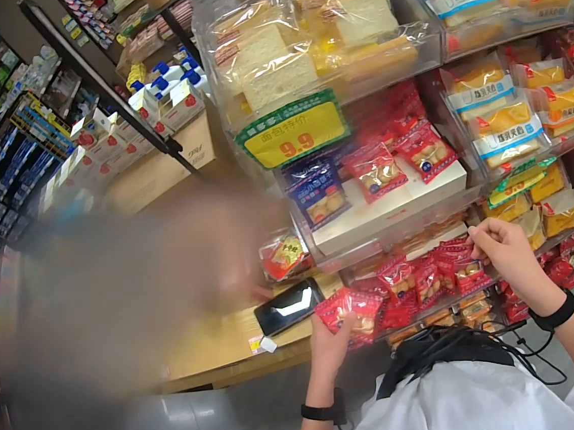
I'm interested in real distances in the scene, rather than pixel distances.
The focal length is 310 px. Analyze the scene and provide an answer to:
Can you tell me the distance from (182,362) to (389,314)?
0.54m

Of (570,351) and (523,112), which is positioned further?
(523,112)

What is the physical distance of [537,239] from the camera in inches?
20.47

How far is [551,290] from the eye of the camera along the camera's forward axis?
25.8 cm

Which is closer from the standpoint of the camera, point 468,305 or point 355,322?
point 355,322

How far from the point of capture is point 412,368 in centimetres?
43.1

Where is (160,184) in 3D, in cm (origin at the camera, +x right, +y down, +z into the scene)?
(-27.7, -6.3, 63.4)

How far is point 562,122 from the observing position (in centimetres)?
36.0

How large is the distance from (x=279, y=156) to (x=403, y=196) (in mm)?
212

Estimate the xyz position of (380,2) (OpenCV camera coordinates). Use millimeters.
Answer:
(120, -313, 364)

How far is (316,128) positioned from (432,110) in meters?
0.25

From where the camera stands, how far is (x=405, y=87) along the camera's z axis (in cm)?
50.4

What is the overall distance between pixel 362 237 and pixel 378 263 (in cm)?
12.1

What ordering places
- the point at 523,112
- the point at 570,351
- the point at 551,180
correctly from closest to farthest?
the point at 570,351 → the point at 523,112 → the point at 551,180

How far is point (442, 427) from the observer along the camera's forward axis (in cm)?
22.1

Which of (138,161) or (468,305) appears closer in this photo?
(468,305)

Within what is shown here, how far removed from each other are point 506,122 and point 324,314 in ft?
1.49

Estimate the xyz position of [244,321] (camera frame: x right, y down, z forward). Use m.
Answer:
(-0.104, 0.243, 0.688)

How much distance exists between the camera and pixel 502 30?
1.046 ft

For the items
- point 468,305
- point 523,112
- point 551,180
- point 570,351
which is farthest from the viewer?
point 468,305

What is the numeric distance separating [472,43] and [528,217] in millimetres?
414

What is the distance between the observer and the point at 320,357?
454 mm

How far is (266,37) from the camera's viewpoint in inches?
15.40
